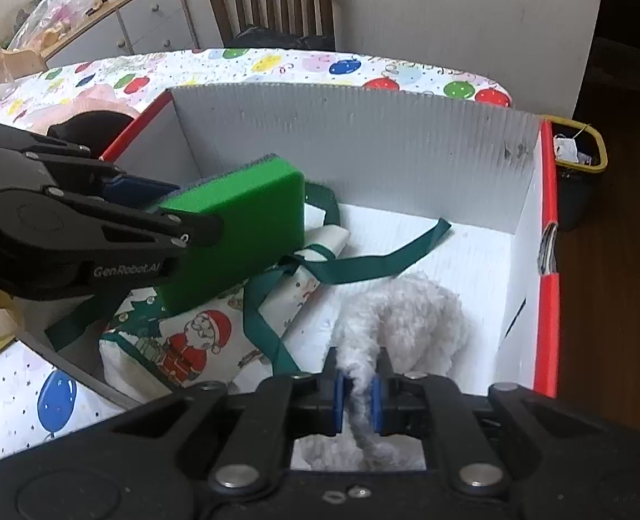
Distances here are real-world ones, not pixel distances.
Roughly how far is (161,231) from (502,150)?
7.93 inches

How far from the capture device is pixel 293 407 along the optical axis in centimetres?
9.1

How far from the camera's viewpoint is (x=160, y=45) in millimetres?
1122

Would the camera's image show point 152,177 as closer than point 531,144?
No

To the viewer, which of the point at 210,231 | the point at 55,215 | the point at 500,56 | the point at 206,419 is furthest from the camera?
the point at 500,56

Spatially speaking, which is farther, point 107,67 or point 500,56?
point 500,56

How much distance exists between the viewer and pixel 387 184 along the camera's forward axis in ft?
0.96

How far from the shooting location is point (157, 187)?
224mm

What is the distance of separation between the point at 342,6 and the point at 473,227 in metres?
1.04

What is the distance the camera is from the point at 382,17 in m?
1.04

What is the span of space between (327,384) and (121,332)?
182 mm

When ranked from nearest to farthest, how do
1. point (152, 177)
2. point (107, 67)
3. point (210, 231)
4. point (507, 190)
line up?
point (210, 231), point (507, 190), point (152, 177), point (107, 67)

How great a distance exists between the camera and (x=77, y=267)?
12.0cm

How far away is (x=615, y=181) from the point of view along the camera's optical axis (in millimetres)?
1241

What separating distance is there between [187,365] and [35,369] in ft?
0.58

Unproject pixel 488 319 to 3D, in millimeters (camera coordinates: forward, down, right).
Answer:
(250, 39, 109)

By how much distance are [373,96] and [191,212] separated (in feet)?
0.43

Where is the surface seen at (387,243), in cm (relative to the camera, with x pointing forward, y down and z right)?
(29.7, -1.2, 4.9)

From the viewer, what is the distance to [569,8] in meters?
0.80

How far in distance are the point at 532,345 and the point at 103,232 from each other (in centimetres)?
16.7

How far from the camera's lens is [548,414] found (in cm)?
7.4

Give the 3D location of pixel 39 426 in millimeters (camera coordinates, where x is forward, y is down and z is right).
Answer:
(248, 127, -223)

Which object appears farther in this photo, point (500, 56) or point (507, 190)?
point (500, 56)
